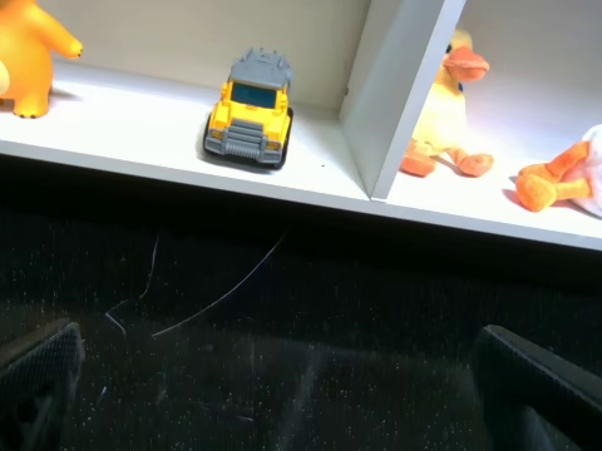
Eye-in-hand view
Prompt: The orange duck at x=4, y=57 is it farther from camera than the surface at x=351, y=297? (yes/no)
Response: no

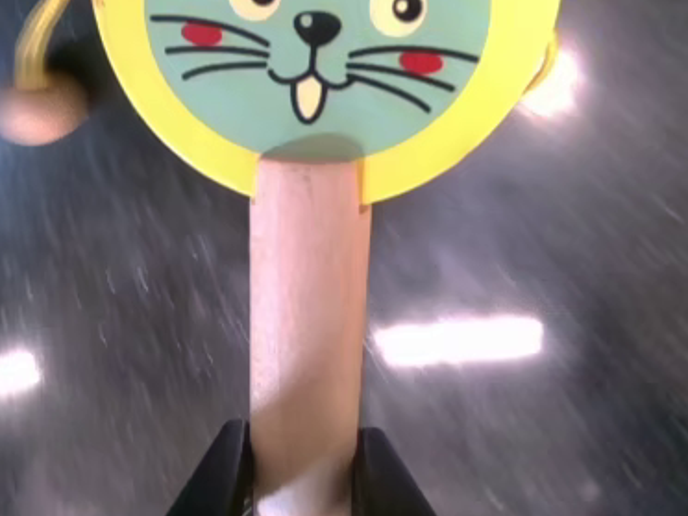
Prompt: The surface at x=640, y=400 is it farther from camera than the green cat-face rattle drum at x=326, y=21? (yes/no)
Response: yes

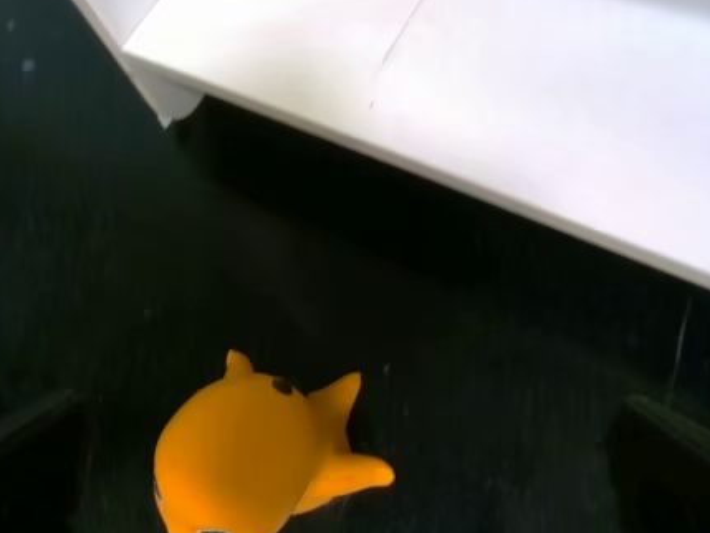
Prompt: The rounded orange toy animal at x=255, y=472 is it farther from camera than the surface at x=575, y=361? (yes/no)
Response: no

